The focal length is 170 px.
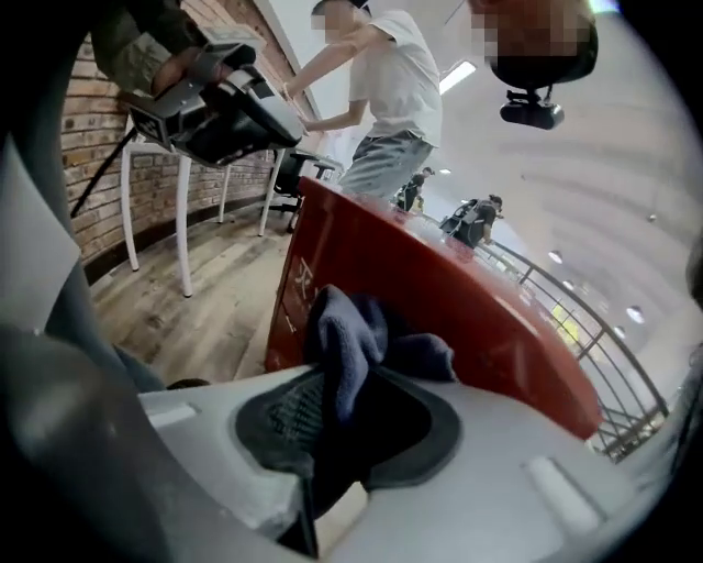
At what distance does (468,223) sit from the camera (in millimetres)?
1967

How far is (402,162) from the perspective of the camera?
0.546m

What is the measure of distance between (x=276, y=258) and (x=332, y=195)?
948mm

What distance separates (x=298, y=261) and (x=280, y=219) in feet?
5.270

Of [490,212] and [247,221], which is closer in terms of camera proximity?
[247,221]

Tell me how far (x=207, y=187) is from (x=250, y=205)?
73.5cm

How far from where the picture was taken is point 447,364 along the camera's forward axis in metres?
0.085

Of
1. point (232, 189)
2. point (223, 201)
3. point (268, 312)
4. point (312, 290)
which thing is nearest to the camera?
point (312, 290)

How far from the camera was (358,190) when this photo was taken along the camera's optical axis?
590mm

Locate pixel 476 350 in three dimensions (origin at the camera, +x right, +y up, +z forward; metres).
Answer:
(0.067, -0.038, 0.074)

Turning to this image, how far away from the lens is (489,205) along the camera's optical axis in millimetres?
1778

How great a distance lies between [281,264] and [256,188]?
128.1 centimetres

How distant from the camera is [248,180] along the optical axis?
1.371 metres

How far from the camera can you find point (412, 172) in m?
0.627

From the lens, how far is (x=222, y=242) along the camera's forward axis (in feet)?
2.851

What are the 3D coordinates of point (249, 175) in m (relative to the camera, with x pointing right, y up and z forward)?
(-1.017, 1.052, 1.347)

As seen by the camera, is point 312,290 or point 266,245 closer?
point 312,290

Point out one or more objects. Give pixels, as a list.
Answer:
- dark blue cloth (354, 341)
